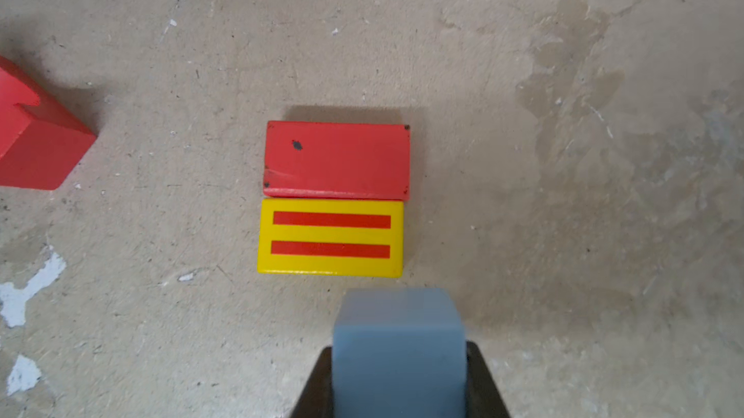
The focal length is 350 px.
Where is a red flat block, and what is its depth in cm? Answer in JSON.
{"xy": [337, 159], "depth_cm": 14.0}
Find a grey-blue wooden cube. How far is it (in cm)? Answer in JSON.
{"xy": [400, 389], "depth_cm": 7.7}
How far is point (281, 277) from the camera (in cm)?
15.0
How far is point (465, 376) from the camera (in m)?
0.077
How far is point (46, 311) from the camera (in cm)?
15.1
